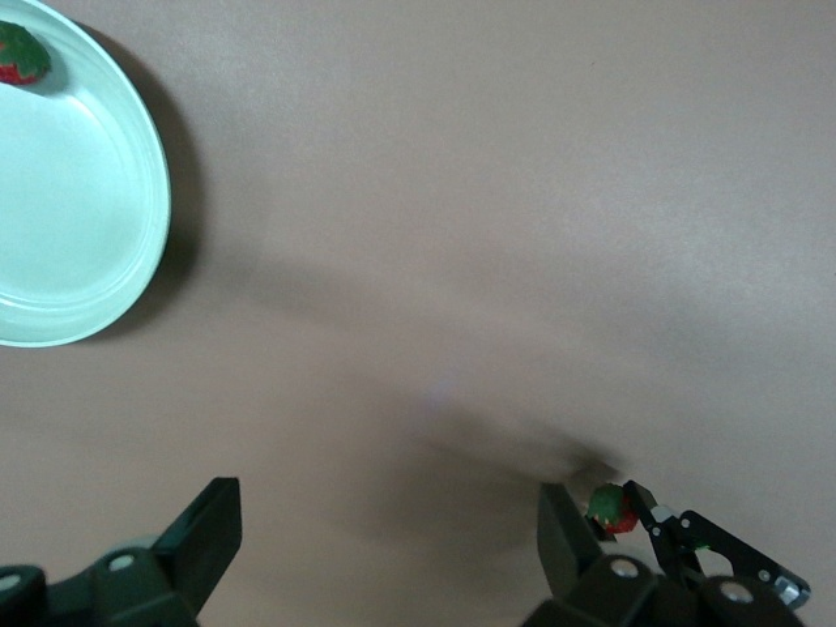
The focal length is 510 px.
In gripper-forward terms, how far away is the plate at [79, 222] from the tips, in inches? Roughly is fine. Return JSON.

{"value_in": 6}

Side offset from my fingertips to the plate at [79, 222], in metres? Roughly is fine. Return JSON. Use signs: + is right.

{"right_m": -0.20}

